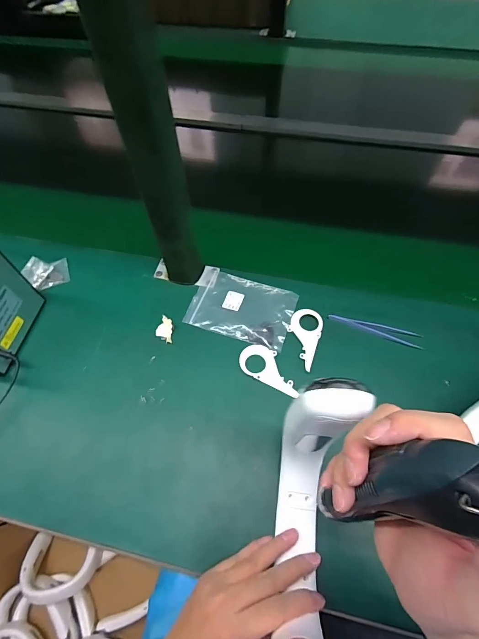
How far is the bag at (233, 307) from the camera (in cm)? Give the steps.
Edges: (195, 293), (289, 324)
Real size ≈ 14.7 cm
Size in the image = sqrt((289 - 195)^2 + (324 - 293)^2) = 99 px
Focal length ≈ 330 px
Depth = focal length * real size / size in the image = 330 * 14.7 / 99 = 49.0 cm
